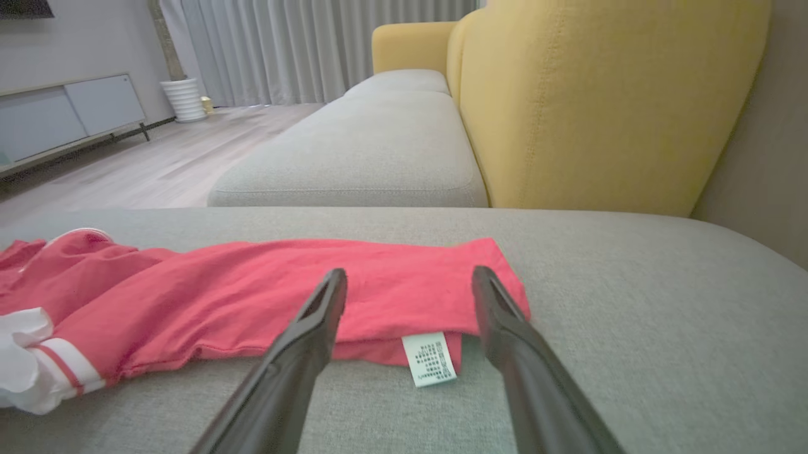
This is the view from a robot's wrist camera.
how far away is the label seen at (x=430, y=359) from the camera in this shot
In millimetres, please. Approx. 186 mm.
Before I do anything, I need to know how wide the label seen at (x=430, y=359) is. In millimetres, please. Approx. 25 mm.
